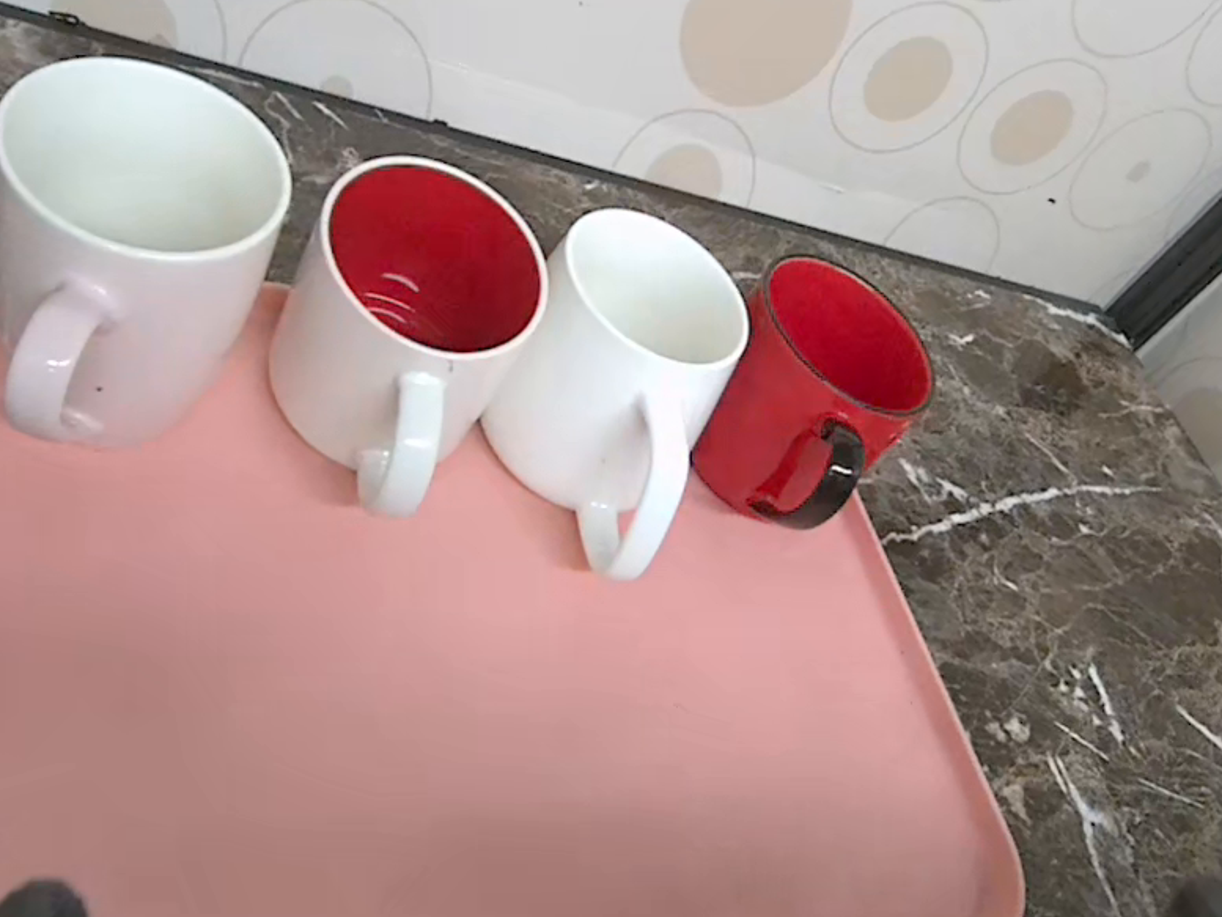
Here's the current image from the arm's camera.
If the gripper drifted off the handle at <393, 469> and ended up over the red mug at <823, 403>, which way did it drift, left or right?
Right
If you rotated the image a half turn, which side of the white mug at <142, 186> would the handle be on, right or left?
Left
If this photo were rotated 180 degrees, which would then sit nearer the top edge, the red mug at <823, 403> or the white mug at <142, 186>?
The red mug
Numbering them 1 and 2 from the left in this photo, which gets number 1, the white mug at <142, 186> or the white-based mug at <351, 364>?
The white mug
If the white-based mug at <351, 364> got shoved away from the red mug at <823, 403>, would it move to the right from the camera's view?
No
